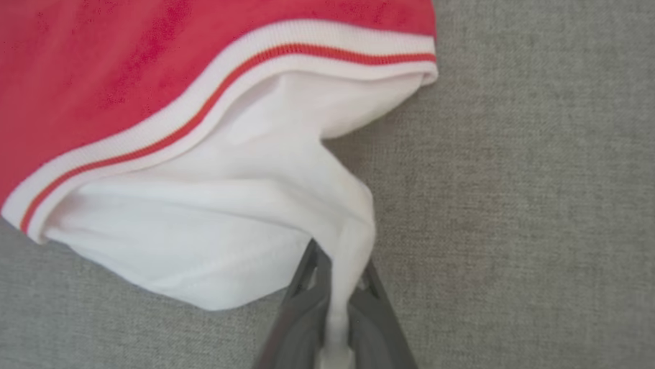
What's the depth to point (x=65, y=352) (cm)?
Point (x=65, y=352) sits about 13 cm away.

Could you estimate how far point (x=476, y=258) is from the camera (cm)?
10 cm, roughly.

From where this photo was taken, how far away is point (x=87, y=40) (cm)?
It's about 14 cm away.

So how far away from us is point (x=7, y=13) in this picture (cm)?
Around 15 cm.

